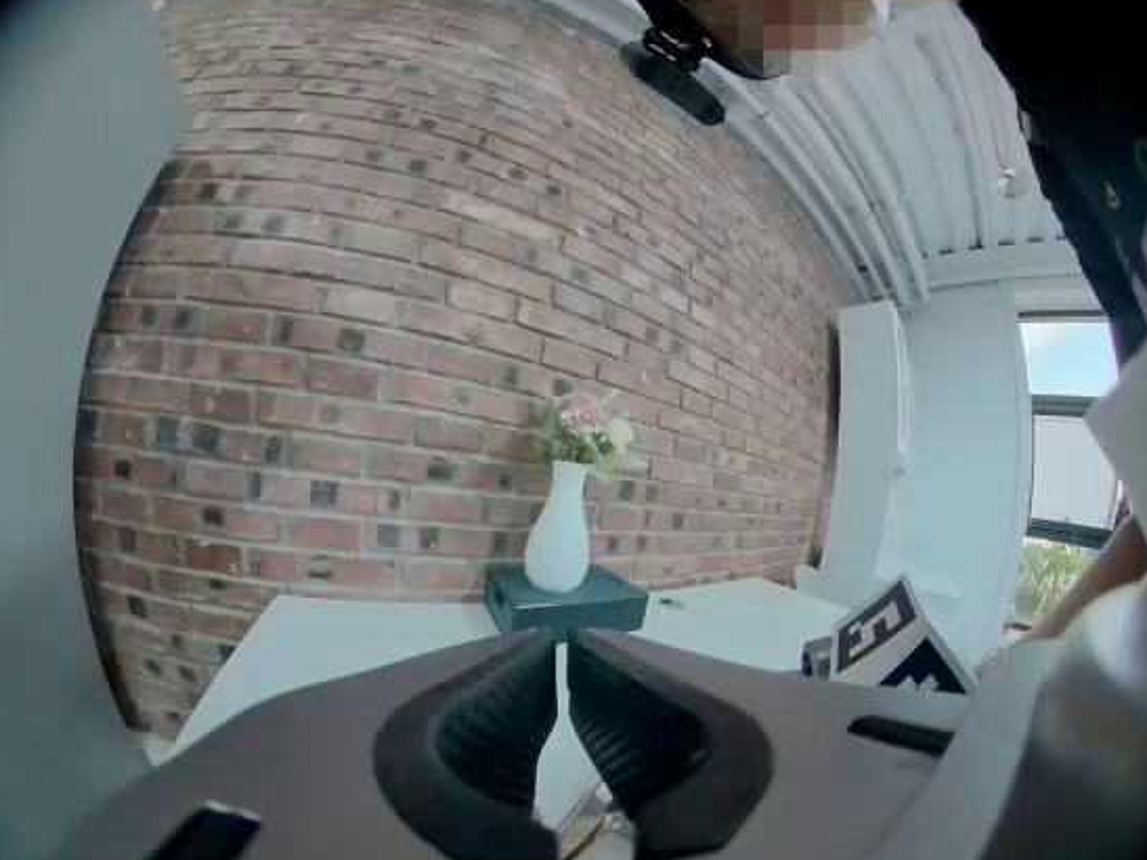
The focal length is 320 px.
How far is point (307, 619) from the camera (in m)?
0.36
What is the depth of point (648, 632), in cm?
52.2
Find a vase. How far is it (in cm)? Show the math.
Location: (558, 542)
Opposite edges: (533, 527), (586, 527)
Apparent span = 586 - 533 = 53 px
True span ~ 8.4 cm
Distance = focal length * true span / apparent span = 320 * 8.4 / 53 = 50.7 cm
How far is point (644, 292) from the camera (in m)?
0.67
